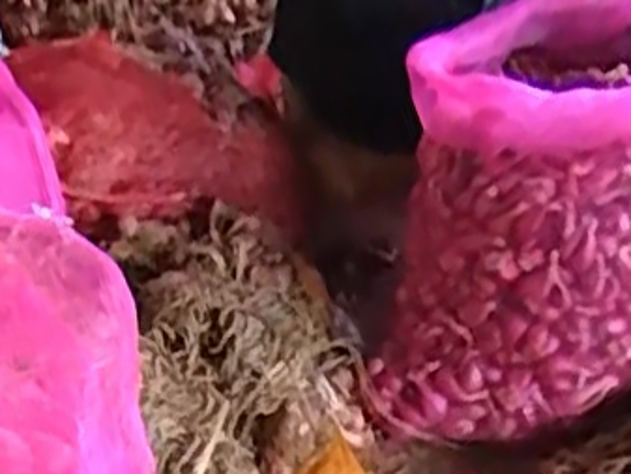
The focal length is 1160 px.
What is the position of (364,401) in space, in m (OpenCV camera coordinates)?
(0.054, 0.184, 1.297)

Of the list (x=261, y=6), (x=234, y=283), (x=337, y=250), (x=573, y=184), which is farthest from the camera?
(x=261, y=6)

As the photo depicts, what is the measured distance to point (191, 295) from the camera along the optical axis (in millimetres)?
1251

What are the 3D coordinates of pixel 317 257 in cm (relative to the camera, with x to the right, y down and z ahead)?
(0.2, 2.8, 154.8)

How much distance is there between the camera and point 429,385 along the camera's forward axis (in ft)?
4.284

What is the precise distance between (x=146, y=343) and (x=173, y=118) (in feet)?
1.247

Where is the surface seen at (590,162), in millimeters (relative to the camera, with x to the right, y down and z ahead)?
(274, -74, 1174)

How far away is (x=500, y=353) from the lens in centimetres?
123.0

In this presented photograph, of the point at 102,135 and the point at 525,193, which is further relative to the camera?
the point at 102,135

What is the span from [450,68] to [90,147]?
0.452 meters

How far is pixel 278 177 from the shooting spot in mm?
1537

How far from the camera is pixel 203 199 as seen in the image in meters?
1.465

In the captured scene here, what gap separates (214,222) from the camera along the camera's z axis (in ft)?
4.645

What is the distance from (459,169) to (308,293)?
271 mm

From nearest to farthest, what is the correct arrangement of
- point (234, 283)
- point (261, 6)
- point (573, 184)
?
1. point (573, 184)
2. point (234, 283)
3. point (261, 6)

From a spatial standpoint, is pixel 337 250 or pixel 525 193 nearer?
pixel 525 193

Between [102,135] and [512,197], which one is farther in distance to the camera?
[102,135]

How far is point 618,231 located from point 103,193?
61.3cm

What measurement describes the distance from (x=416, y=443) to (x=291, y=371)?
6.93 inches

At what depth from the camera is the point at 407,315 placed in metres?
1.273

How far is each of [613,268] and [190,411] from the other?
45.1 cm

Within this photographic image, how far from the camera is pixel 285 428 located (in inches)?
46.58

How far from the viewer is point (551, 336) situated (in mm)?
1207
